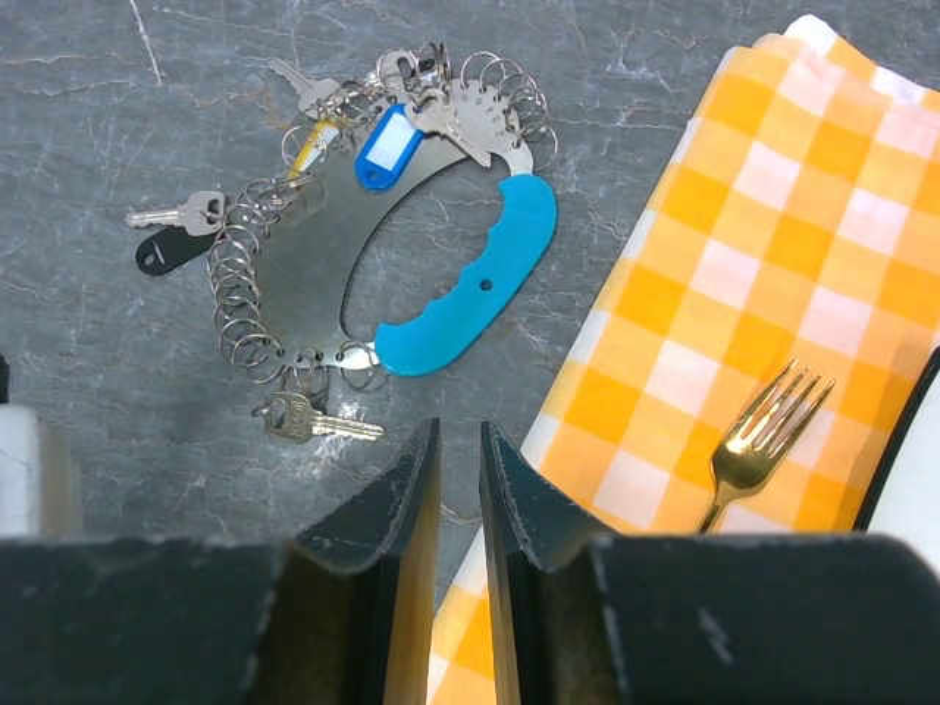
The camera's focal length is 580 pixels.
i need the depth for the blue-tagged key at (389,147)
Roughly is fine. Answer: about 28 cm
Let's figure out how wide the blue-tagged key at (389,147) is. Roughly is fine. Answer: about 2 cm
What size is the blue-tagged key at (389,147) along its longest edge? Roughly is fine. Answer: about 4 cm
